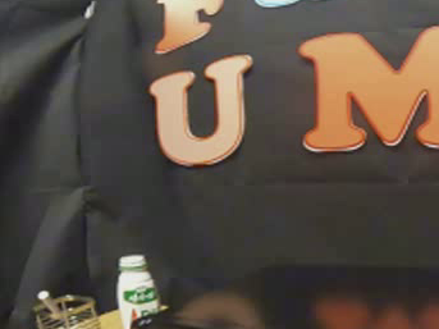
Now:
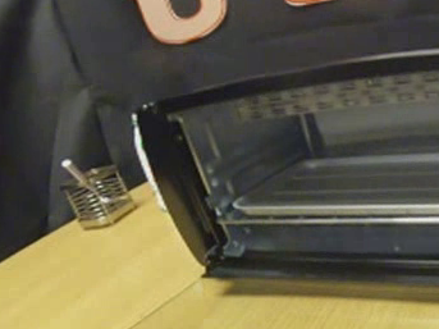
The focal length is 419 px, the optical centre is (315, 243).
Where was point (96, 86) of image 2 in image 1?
[92, 188]
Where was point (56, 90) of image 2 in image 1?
[52, 181]
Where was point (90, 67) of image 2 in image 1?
[91, 164]
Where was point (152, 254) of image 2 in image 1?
out of view
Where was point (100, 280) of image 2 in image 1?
out of view
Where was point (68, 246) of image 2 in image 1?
out of view
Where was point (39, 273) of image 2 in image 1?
out of view
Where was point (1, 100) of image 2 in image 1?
out of view
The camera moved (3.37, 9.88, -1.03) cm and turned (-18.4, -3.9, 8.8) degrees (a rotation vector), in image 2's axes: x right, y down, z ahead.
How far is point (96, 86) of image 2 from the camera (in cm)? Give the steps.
Same point in image 1: (92, 188)
Lens distortion: too large to triangulate
Estimated depth ≈ 109.8 cm
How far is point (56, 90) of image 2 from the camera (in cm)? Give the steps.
Same point in image 1: (52, 181)
Lens distortion: too large to triangulate
Estimated depth ≈ 102.3 cm
